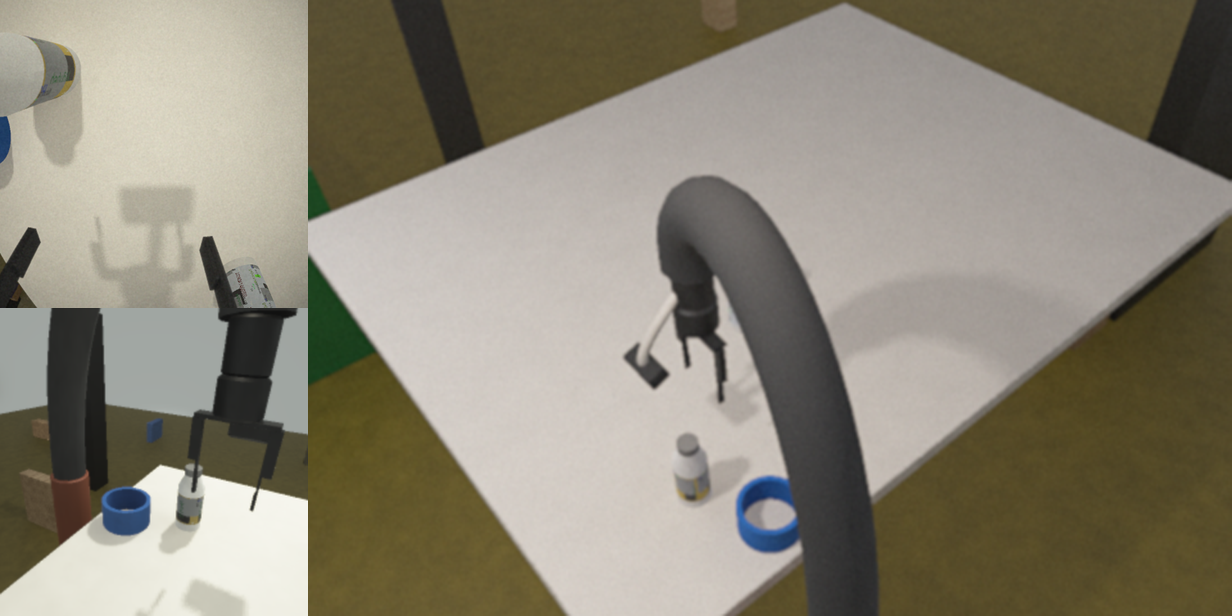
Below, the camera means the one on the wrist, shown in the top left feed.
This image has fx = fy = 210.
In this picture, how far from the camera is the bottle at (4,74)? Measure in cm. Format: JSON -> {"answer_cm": 7.5}
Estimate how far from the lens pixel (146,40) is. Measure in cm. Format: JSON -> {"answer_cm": 16.0}
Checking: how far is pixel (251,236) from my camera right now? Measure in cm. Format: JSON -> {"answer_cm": 24.6}
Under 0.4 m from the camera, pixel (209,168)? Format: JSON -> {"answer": true}
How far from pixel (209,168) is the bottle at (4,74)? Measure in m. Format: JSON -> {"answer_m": 0.187}
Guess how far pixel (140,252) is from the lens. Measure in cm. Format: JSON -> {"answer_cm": 24.8}
